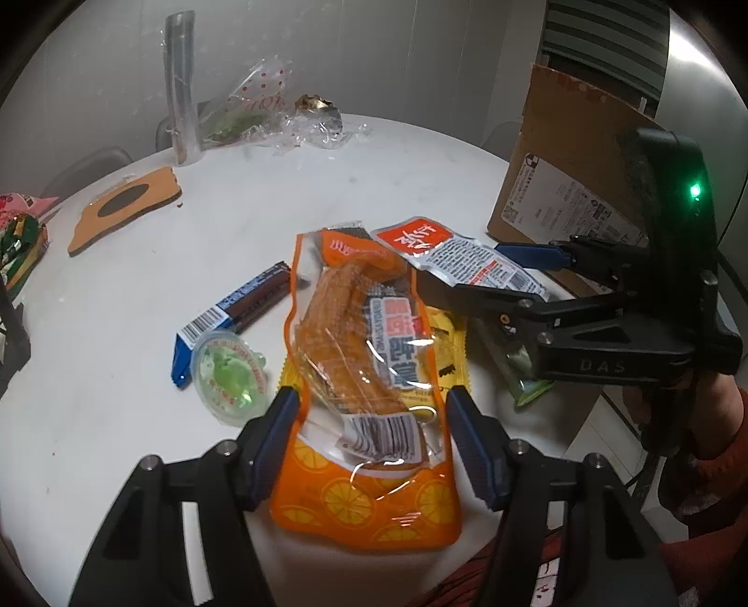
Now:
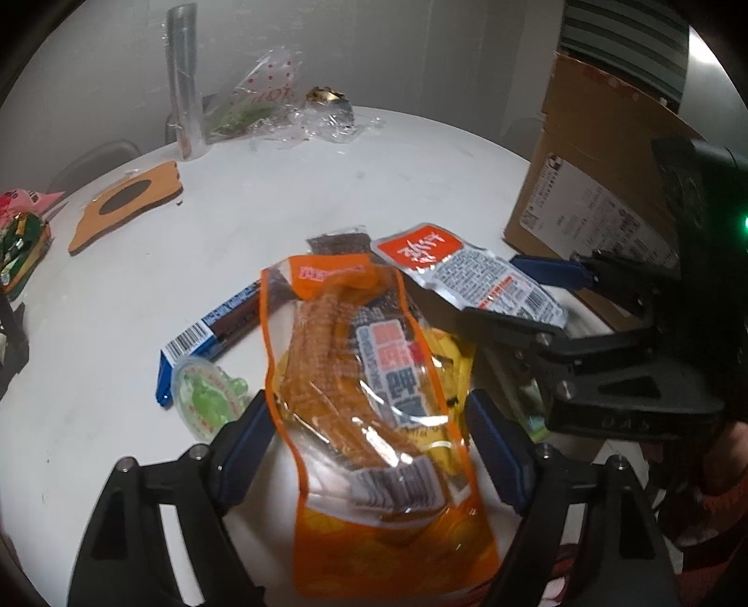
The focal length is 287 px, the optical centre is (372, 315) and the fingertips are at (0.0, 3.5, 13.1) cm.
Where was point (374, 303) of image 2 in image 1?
[390, 283]
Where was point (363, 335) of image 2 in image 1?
[375, 304]
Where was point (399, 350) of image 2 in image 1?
[404, 322]
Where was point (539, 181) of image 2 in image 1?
[518, 179]
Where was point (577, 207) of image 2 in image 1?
[552, 200]
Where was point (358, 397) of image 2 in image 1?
[362, 351]
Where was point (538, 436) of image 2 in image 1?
[529, 398]
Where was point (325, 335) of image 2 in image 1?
[345, 295]
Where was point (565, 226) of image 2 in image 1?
[543, 218]
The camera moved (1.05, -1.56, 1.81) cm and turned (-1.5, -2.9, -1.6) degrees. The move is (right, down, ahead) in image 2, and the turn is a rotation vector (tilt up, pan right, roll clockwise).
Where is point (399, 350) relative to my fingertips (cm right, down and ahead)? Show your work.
Match in image 1: (404, 322)
Lens distortion: small
Corrected for the turn = (404, 322) rotated by (1.5, 2.9, 1.6) degrees = (419, 316)
Shift in y = 316 - 350 = -34 px
Pixels from centre = 316 - 315 = 1 px
Depth = (focal length * move down - pixels from centre * move ahead) / shift = (287 * (-1.56) - 1 * 1.81) / (-34) = (-447.72 - 1.81) / (-34) = -449.53 / (-34) = 13.2 cm
Right of the camera = (x - centre x) * depth / focal length = (399 - 372) * 13.2 / 287 = 1.2 cm
Down from the camera = (y - centre y) * depth / focal length = (350 - 315) * 13.2 / 287 = 1.6 cm
From the fingertips = (right, down, depth) - fingertips = (1.2, 1.6, 13.2) - (0.0, 3.5, 13.1) = (1.2, -1.9, 0.1) cm
Between the fingers? maybe
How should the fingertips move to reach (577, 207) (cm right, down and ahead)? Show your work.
Match in image 1: (552, 200)
Lens distortion: significant, but it mostly cancels in the depth
Corrected for the turn = (552, 200) rotated by (1.5, 2.9, 1.6) degrees = (579, 193)
Shift in y = 193 - 207 = -14 px
Pixels from centre = 193 - 315 = -122 px
Depth = (focal length * move down - pixels from centre * move ahead) / shift = (287 * (-1.56) - (-122) * 1.81) / (-14) = (-447.72 - (-220.82)) / (-14) = -226.9 / (-14) = 16.2 cm
Right of the camera ≈ 15.3 cm
Down from the camera ≈ -8.1 cm
From the fingertips = (right, down, depth) - fingertips = (15.3, -8.1, 16.2) - (0.0, 3.5, 13.1) = (15.3, -11.6, 3.1) cm
Between the fingers? no
